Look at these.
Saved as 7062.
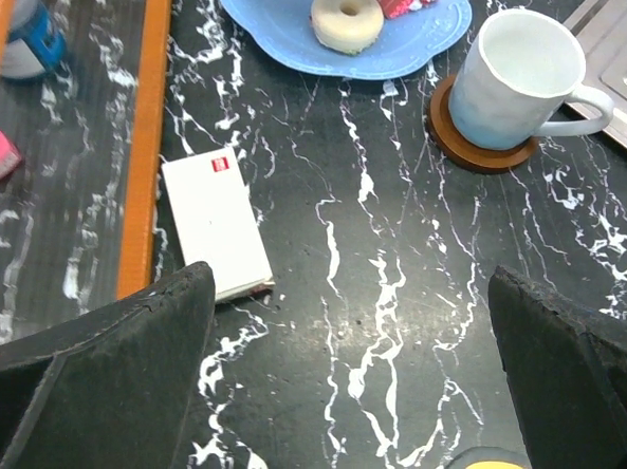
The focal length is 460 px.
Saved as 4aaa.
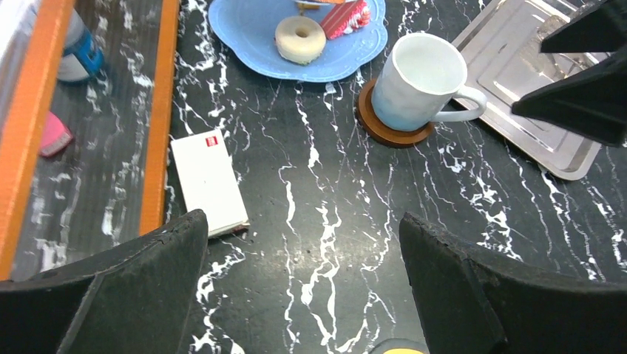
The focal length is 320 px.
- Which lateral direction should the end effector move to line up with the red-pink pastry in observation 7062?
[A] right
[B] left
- B
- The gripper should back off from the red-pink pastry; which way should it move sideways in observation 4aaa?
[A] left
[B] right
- B
